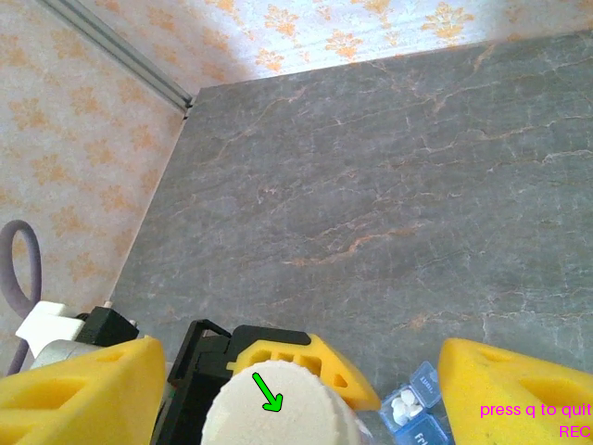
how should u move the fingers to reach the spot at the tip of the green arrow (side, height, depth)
0.7 cm to the left, 1.9 cm down, 0.1 cm back.

